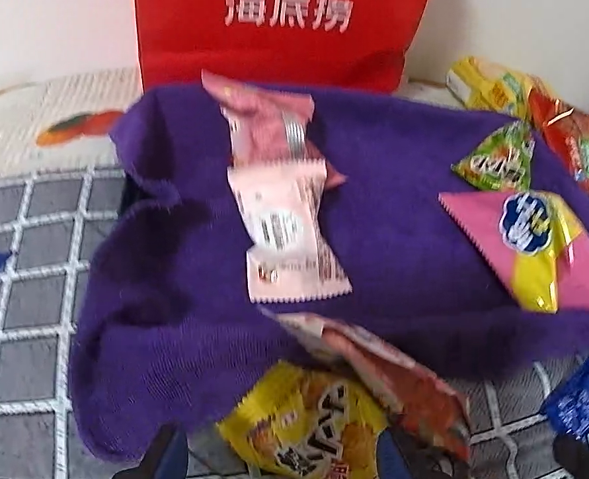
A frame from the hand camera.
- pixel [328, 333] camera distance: 117 mm
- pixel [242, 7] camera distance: 274 mm
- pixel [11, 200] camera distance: 225 mm
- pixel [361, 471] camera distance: 123 mm
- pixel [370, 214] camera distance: 256 mm
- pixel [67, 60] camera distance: 356 mm
